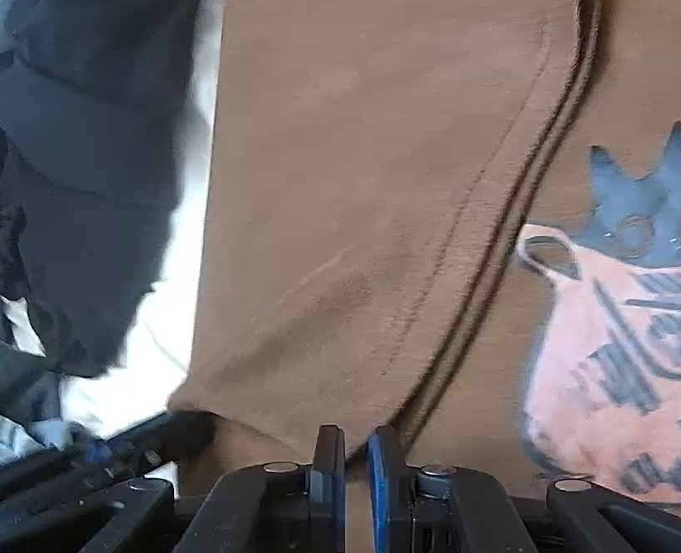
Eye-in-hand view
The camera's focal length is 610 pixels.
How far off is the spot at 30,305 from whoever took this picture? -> Around 0.40 metres
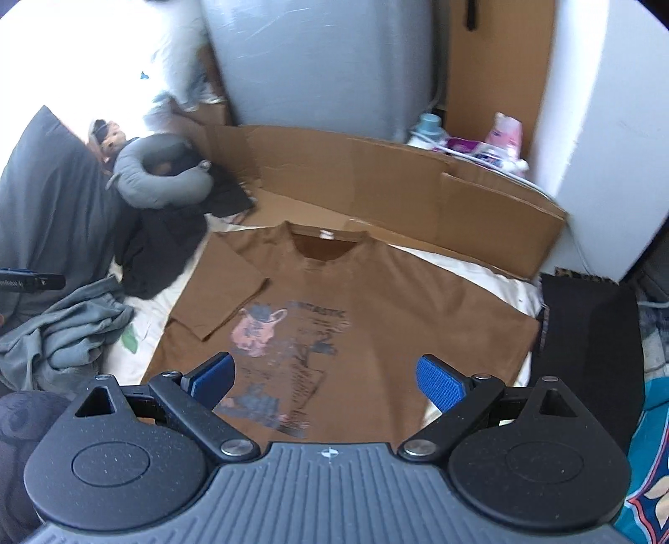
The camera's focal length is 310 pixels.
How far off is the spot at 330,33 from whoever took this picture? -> Around 0.45 metres
